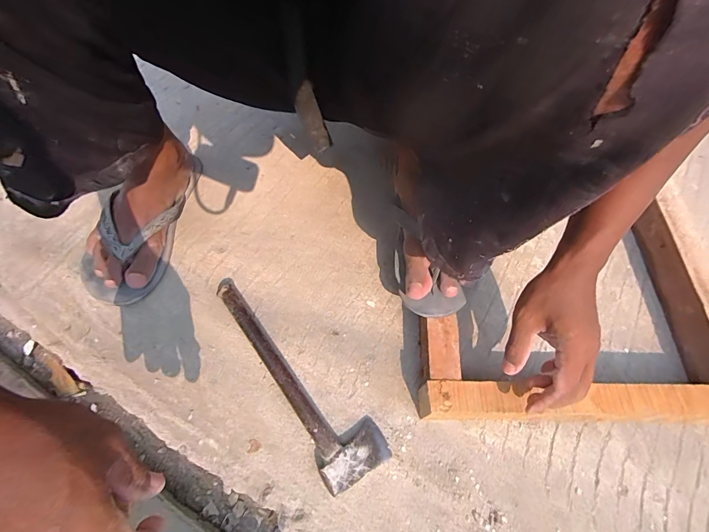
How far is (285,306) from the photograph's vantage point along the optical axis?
48.6cm

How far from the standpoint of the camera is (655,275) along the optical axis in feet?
1.707

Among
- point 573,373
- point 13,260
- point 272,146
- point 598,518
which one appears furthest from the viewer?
point 272,146

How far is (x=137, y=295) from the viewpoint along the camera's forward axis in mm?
464

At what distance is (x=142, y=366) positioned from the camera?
0.438 metres

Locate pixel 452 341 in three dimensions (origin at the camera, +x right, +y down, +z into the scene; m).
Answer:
(0.113, 0.087, 0.421)

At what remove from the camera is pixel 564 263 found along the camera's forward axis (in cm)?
33.8

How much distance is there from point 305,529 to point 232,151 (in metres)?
0.538

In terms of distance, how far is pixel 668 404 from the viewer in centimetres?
39.7

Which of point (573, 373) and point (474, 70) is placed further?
point (573, 373)

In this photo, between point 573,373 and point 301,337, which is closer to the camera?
point 573,373

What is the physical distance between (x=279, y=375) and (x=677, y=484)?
46.6 centimetres

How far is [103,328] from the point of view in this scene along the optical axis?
45.8 centimetres

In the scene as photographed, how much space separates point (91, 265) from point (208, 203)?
172 mm

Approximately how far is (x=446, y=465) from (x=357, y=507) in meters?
0.108

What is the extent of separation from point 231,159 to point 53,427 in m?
0.482

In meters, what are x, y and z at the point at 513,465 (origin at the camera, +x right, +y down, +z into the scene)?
(0.180, 0.225, 0.413)

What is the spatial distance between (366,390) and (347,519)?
5.13 inches

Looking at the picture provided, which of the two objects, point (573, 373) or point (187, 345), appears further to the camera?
point (187, 345)

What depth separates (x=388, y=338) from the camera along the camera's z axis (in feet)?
1.555

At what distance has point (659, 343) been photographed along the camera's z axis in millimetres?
486

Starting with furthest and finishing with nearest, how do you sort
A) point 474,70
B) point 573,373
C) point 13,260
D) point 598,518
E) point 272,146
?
point 272,146
point 13,260
point 598,518
point 573,373
point 474,70

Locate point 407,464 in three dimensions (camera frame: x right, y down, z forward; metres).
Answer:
(0.059, 0.222, 0.408)
